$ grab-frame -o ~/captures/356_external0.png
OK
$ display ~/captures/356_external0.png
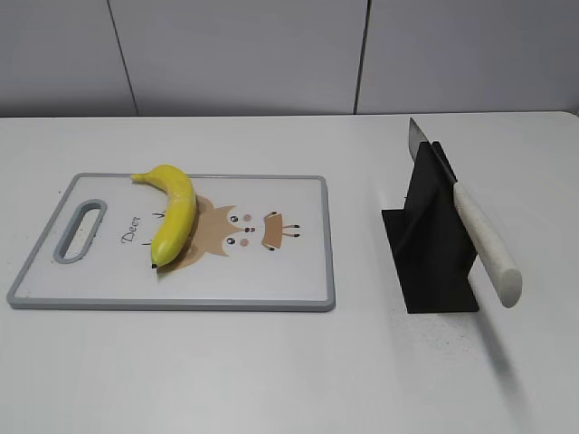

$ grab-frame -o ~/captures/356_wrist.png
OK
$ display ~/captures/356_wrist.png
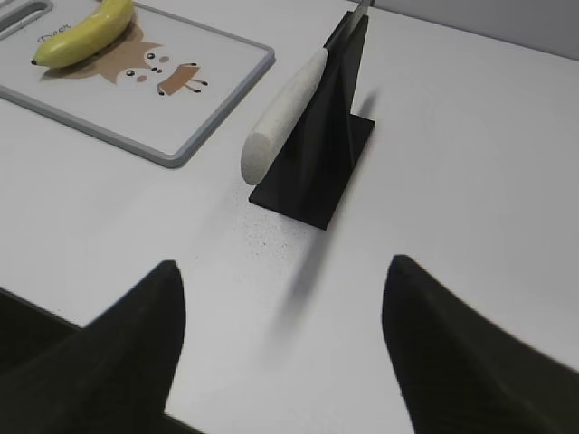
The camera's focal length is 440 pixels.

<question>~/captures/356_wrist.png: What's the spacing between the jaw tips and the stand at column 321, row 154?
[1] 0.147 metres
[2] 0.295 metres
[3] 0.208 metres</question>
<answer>2</answer>
